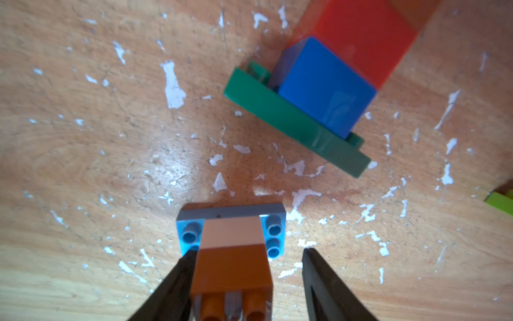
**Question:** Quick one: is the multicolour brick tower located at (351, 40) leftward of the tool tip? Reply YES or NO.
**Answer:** NO.

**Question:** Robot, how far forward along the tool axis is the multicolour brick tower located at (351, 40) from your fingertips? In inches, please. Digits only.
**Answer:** 0.2

